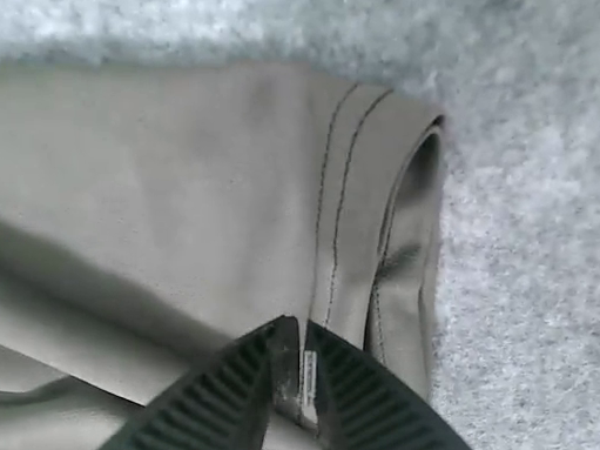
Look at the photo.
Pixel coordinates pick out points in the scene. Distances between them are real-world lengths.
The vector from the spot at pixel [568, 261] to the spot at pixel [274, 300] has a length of 0.09m.
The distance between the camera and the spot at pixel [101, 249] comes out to 0.15m.
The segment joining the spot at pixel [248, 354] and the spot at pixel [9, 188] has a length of 0.08m.
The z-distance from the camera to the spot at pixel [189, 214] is 0.14m.
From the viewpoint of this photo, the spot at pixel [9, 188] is 0.14m away.
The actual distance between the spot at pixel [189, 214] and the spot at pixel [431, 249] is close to 0.07m.
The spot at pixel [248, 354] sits 0.11m from the camera.
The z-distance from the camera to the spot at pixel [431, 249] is 0.14m.
